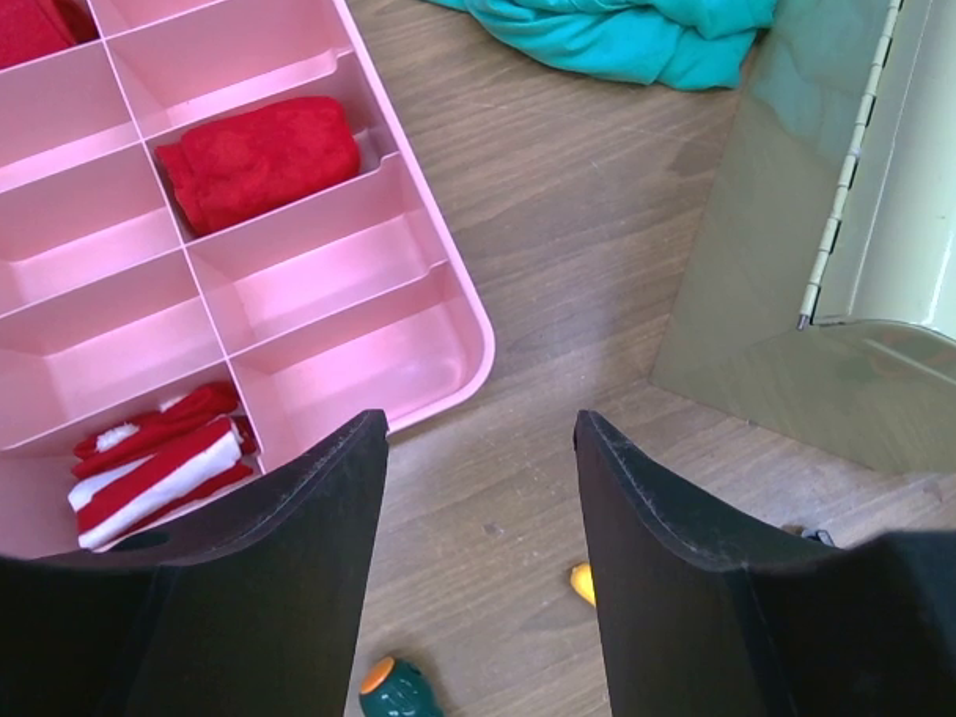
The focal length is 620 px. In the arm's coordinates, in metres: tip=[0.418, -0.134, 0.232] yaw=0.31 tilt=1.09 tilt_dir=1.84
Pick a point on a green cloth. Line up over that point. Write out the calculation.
Green cloth: pixel (676, 24)
Going straight down, the gripper lands at: (465, 457)
Offset right in the image ≈ 0.129 m
Offset up in the image ≈ 0.267 m
Image right, in the arm's axes = (cos(yaw), sin(yaw)) = (cos(0.31), sin(0.31)) = (0.952, 0.305)
Image up, in the arm's axes = (-sin(yaw), cos(yaw)) = (-0.305, 0.952)
Move = offset right * image right + offset up * image up = 0.129 * (0.952, 0.305) + 0.267 * (-0.305, 0.952) = (0.041, 0.294) m
Goal = tip + move = (0.418, -0.134) + (0.041, 0.294) = (0.459, 0.160) m
Distance to move = sqrt(0.041^2 + 0.294^2) = 0.297 m
Lined up before moving (within 0.02 m)? 0.297 >= 0.02, so no
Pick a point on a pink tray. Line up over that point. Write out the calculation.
Pink tray: pixel (93, 257)
Going straight down, the gripper lands at: (465, 457)
Offset right in the image ≈ -0.216 m
Offset up in the image ≈ 0.112 m
Image right, in the arm's axes = (cos(yaw), sin(yaw)) = (cos(0.31), sin(0.31)) = (0.952, 0.305)
Image up, in the arm's axes = (-sin(yaw), cos(yaw)) = (-0.305, 0.952)
Move = offset right * image right + offset up * image up = -0.216 * (0.952, 0.305) + 0.112 * (-0.305, 0.952) = (-0.240, 0.041) m
Goal = tip + move = (0.418, -0.134) + (-0.240, 0.041) = (0.178, -0.093) m
Distance to move = sqrt((-0.240)^2 + 0.041^2) = 0.243 m
Lined up before moving (within 0.02 m)? 0.243 >= 0.02, so no
